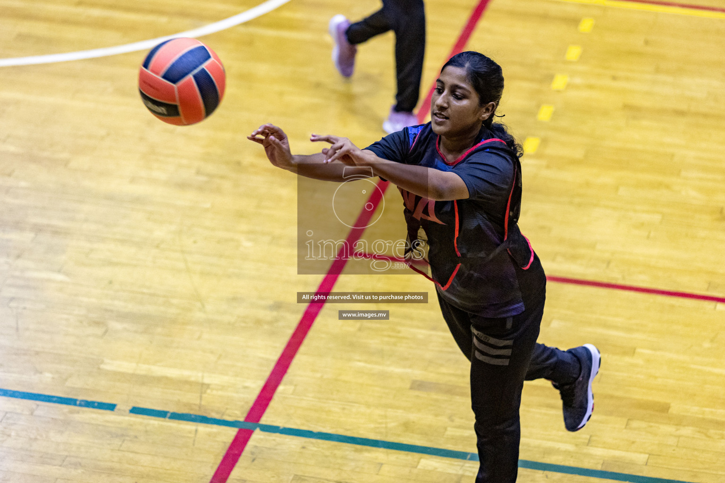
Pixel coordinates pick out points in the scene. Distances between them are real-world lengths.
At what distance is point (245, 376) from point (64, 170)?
309 cm

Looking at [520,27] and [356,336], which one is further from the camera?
[520,27]

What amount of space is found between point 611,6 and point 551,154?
354cm

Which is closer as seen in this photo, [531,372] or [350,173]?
[350,173]

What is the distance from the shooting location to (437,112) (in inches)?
203

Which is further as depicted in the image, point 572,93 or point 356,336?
point 572,93

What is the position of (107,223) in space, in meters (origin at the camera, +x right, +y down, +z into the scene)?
(-1.55, -0.11, 9.41)

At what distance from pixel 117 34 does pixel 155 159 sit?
284 cm

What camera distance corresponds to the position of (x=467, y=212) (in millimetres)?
5199

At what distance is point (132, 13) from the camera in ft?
44.3

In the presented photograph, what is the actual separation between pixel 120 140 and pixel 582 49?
4026 millimetres

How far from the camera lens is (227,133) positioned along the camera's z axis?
35.8 feet

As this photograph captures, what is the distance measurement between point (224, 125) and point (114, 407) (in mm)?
4125

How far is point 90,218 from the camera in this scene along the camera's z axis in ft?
31.1

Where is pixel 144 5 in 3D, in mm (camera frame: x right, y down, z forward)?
(-1931, -2089, 13727)

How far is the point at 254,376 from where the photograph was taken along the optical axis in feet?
25.1

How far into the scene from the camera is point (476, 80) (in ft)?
16.6

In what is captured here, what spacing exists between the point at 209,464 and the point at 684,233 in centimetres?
382

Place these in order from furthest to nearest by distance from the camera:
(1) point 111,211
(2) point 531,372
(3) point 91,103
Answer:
1. (3) point 91,103
2. (1) point 111,211
3. (2) point 531,372

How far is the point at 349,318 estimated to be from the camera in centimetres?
835

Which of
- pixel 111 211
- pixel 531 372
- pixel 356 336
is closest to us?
pixel 531 372

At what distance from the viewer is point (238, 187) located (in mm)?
10000

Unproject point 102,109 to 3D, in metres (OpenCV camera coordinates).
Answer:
(-1.89, -0.96, 11.24)
